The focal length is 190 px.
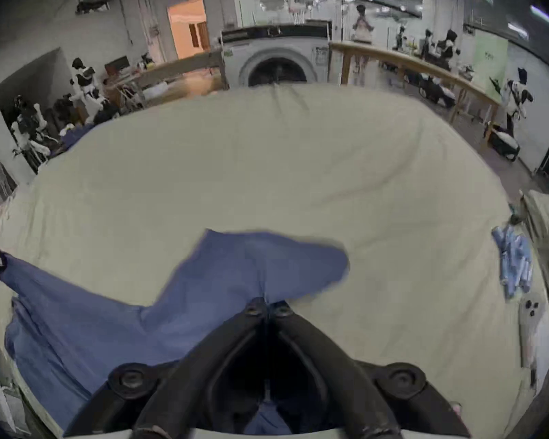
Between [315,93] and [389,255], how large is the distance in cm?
55.4

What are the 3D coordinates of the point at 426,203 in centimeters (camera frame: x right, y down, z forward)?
(24.3, -2.4, 24.8)

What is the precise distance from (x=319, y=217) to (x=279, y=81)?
108.5cm

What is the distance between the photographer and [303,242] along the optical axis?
22.2 cm

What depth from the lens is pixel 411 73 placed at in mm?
2829

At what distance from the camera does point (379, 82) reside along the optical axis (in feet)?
9.392

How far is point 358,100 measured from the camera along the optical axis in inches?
19.77

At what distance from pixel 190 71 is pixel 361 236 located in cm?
143.0

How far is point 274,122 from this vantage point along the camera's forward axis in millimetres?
406

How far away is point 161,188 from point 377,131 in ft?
1.525

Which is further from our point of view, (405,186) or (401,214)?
(405,186)

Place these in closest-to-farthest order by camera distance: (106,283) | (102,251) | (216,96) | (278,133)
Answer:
(106,283) < (102,251) < (278,133) < (216,96)

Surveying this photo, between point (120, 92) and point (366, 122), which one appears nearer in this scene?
point (366, 122)

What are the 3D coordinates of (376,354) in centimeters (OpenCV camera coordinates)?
(10.1, 13.3, 14.5)

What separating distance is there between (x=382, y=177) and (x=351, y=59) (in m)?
1.039

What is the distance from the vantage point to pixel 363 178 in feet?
0.927

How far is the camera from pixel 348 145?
1.106 ft

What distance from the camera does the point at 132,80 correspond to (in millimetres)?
918

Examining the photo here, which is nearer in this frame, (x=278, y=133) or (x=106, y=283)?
(x=106, y=283)

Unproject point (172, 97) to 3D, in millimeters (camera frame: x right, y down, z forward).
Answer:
(-832, -1002, 1239)

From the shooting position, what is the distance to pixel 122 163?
37.5 cm

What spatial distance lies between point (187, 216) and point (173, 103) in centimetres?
69.1

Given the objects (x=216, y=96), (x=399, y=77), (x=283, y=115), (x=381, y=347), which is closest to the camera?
(x=381, y=347)
